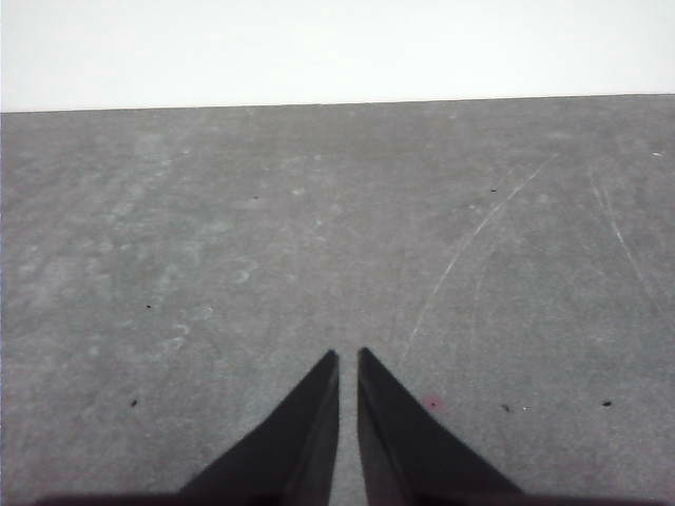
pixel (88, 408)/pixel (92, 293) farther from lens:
pixel (92, 293)
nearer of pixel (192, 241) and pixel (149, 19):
pixel (192, 241)
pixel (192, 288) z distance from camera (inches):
13.4
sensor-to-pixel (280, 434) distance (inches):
3.2
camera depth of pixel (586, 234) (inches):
15.3
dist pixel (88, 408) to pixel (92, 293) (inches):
4.2
